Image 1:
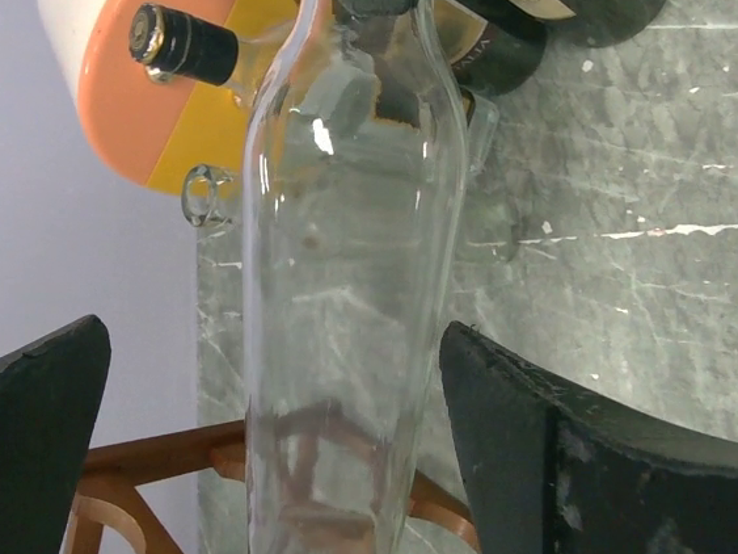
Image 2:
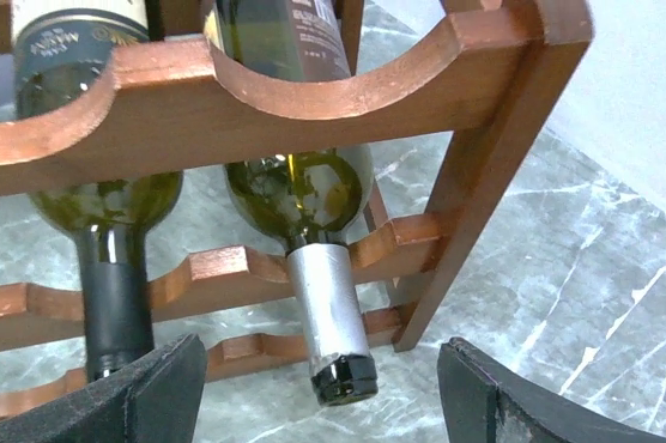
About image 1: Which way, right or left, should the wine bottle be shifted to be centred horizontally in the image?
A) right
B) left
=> B) left
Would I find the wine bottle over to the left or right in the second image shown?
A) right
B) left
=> B) left
